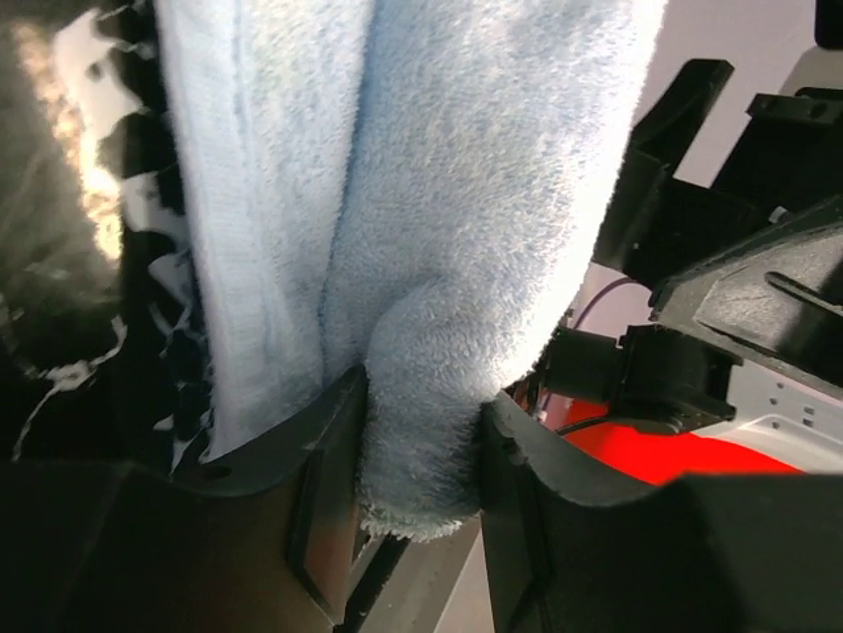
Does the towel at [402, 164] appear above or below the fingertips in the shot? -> Above.
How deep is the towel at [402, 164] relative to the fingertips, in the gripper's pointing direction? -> ~1.2 in.
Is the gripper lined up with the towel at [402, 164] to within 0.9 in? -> No.
